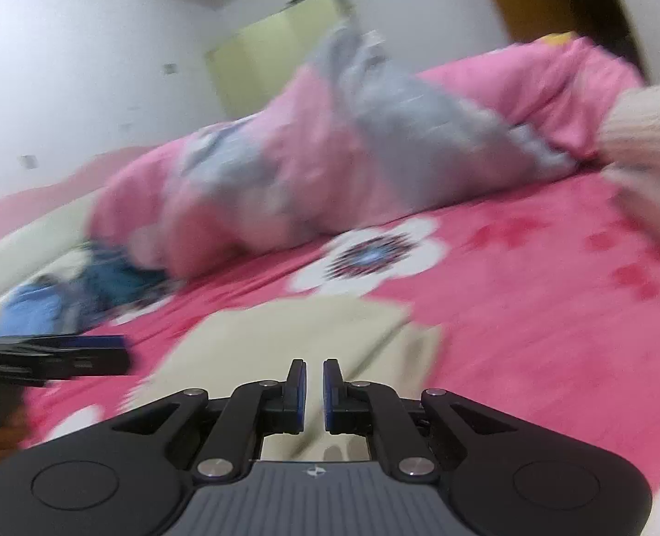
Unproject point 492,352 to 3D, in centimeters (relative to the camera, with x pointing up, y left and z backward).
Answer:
(-6.2, -12.4, -23.7)

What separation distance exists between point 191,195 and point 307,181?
211mm

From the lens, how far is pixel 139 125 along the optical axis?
5.151 feet

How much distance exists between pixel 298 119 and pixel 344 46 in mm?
194

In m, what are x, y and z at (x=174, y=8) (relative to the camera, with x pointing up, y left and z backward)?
(1.956, 1.112, -1.830)

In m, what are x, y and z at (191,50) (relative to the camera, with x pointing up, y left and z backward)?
(1.565, 0.958, -1.963)

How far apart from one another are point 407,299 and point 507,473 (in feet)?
1.06

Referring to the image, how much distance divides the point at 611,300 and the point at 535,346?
0.308 ft

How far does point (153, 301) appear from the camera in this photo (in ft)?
2.47

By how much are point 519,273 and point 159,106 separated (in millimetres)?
2063

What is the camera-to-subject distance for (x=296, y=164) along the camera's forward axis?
575mm

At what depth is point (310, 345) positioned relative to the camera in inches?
9.88

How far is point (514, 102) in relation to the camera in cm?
51.9

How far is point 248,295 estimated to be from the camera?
1.828 ft

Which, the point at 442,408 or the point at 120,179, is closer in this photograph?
the point at 442,408

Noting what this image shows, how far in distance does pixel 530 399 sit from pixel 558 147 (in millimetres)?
534

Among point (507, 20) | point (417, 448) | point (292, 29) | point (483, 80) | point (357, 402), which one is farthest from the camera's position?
point (292, 29)

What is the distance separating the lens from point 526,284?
0.30 metres

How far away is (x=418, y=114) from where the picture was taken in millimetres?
520

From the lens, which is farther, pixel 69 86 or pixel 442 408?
pixel 69 86

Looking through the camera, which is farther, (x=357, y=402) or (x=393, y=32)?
(x=393, y=32)

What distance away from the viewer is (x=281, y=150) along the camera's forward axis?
1.884 ft

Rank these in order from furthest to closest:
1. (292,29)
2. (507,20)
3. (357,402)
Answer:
(292,29) > (507,20) > (357,402)
